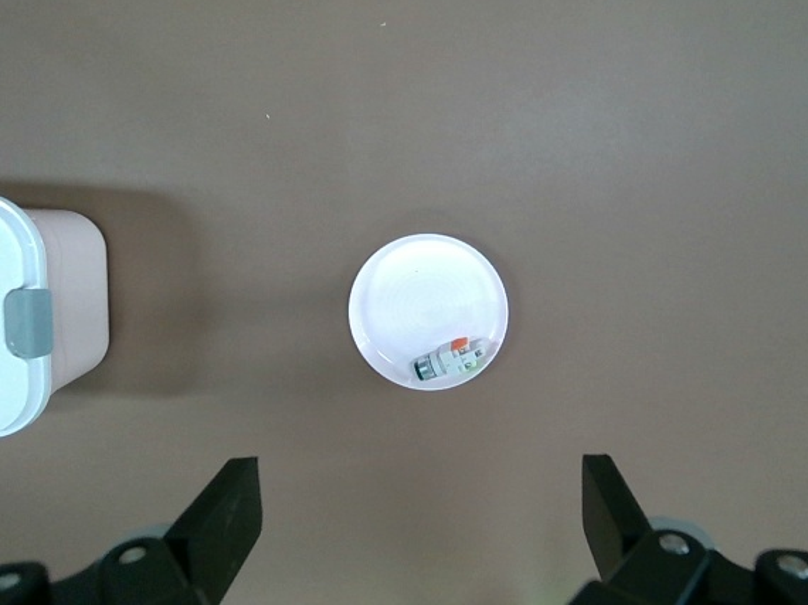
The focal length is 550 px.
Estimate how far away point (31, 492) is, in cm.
69.5
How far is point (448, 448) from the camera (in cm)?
67.3
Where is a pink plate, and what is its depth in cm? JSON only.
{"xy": [425, 298], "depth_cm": 64.3}
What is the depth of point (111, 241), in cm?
64.8
